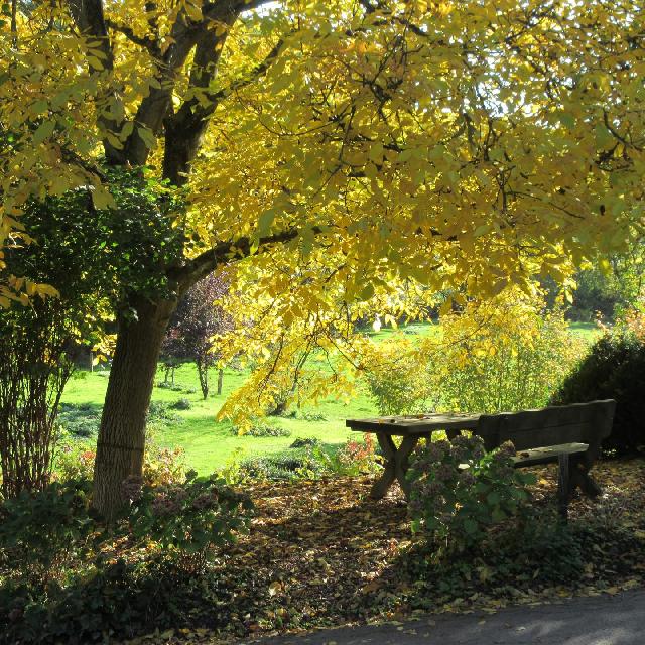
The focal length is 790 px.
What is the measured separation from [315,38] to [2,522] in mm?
3883

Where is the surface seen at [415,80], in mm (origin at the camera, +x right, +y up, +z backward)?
(436, 1133, -3709)

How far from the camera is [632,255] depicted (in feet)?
28.1

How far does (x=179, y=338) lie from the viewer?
21.5 meters

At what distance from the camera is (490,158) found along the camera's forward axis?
4254mm

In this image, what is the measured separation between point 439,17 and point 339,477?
587 cm

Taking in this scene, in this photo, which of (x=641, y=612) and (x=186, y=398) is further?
(x=186, y=398)

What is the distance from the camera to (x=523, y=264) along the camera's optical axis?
6398 millimetres

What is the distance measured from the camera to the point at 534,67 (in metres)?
4.55

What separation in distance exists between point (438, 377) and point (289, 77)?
374 inches

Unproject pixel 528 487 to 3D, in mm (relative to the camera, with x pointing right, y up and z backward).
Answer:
(1885, -1507, -7258)

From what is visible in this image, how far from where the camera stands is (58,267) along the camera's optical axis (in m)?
6.26

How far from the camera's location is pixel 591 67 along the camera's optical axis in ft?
14.2

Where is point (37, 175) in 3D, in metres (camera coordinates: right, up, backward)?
(-1.65, 0.85, -4.61)

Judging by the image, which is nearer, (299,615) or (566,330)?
(299,615)

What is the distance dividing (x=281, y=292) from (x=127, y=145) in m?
2.47

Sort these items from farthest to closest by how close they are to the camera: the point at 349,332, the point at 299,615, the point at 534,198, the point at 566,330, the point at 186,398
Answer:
the point at 186,398 → the point at 566,330 → the point at 349,332 → the point at 299,615 → the point at 534,198

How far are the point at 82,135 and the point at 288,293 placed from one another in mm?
3212

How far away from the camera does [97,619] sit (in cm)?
461

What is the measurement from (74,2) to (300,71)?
376cm

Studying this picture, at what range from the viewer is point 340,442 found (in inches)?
657

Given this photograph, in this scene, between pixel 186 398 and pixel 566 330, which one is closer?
pixel 566 330

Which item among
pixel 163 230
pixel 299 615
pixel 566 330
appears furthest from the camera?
pixel 566 330
